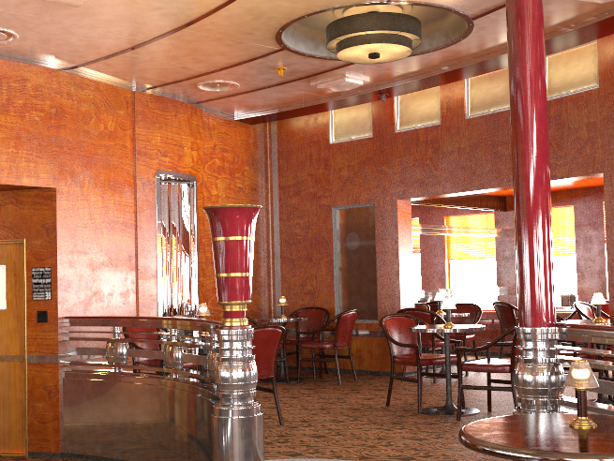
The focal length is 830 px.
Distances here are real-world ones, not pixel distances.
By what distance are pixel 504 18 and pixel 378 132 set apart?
3326 millimetres

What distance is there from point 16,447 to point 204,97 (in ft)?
13.6

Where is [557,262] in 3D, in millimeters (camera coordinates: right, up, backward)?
(3392, -439, -11355)

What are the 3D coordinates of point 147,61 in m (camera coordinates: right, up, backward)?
(-1.47, 1.56, -7.67)

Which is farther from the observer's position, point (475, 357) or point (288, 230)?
point (288, 230)

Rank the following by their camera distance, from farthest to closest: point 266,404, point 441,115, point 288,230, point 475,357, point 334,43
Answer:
point 288,230, point 475,357, point 441,115, point 266,404, point 334,43

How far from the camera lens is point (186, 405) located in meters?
6.35

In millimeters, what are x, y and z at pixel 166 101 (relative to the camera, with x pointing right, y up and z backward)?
(-1514, 1387, -8931)

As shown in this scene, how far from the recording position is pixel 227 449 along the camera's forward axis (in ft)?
16.6

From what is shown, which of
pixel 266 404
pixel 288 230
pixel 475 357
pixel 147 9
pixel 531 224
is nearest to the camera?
pixel 531 224

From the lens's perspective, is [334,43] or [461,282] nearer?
[334,43]

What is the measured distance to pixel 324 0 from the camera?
20.2ft

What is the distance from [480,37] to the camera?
23.8 ft

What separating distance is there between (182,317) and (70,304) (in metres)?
1.30

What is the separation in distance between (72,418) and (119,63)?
3.28 m

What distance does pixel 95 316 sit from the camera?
7.44 meters

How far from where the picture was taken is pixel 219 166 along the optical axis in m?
9.98

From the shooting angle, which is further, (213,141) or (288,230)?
(288,230)

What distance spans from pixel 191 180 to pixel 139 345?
2.35 meters

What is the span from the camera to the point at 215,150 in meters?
9.91

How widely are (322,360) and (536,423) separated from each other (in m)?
5.92

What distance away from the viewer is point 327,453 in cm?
548

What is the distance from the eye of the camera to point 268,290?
10.8 m
